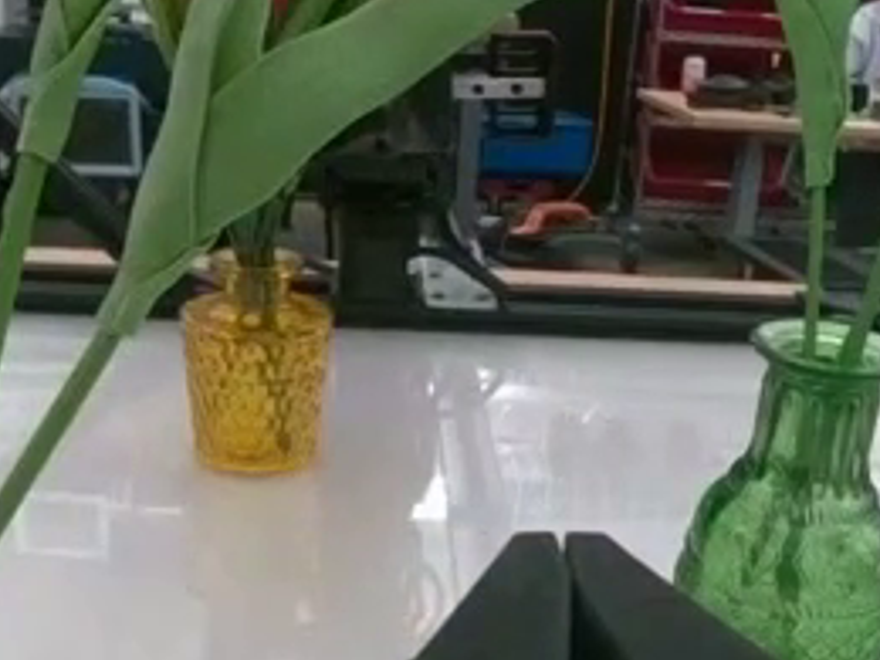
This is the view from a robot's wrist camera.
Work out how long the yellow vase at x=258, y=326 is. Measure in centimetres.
Approximately 9.7 cm

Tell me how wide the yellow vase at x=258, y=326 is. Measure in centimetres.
Approximately 6.6 cm

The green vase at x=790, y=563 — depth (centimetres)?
Approximately 35.3 cm

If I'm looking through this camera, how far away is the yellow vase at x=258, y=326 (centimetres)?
Approximately 51.1 cm

